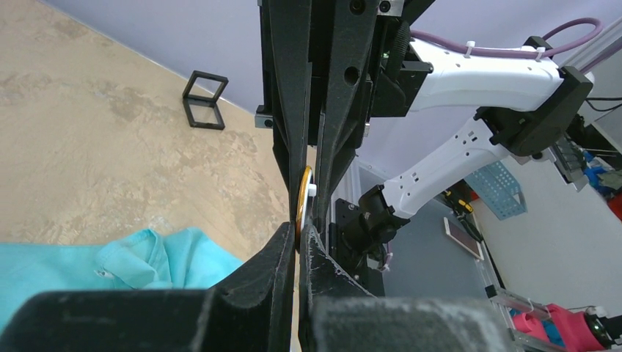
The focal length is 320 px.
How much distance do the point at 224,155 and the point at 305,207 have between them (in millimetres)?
485

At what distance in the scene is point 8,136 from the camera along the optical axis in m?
0.40

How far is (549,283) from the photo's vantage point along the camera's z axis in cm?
225.3

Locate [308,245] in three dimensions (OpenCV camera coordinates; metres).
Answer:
(-0.002, 0.024, 0.112)

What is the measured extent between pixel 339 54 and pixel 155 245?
13.31 inches

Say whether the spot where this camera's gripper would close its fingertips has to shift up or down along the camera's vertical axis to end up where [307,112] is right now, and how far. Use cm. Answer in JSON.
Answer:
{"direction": "up", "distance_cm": 5.8}

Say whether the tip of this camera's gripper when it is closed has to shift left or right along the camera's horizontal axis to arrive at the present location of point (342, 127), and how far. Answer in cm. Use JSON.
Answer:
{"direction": "right", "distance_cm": 2.1}

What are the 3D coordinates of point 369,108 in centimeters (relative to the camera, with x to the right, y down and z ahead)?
(3.7, -4.7, 21.3)

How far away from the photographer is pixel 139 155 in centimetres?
49.8

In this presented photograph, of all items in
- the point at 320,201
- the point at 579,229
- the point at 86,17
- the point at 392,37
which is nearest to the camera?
the point at 320,201

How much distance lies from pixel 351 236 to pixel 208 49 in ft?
1.63

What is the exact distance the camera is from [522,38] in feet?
2.12

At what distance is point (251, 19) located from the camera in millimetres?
635

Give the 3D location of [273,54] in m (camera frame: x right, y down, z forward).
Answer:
(-0.021, -0.064, 0.165)

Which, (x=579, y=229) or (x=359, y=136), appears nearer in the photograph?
(x=359, y=136)

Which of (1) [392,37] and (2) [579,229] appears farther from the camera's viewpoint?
(2) [579,229]

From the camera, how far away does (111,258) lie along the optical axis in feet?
1.08

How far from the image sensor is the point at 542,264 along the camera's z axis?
7.696 ft

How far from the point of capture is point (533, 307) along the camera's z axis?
889 millimetres

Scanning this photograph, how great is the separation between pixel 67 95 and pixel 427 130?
2.452 feet

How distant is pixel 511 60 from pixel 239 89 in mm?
563

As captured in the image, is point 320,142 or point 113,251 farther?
point 113,251

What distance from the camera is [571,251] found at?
2.23 meters

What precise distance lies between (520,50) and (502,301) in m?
0.73

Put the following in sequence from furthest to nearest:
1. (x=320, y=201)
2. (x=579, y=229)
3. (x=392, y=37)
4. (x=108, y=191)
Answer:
(x=579, y=229) → (x=108, y=191) → (x=392, y=37) → (x=320, y=201)

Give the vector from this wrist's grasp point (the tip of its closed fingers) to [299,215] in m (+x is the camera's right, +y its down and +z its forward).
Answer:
(0.000, -0.006, 0.000)

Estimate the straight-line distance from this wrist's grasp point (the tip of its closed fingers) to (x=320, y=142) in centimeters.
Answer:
4.6
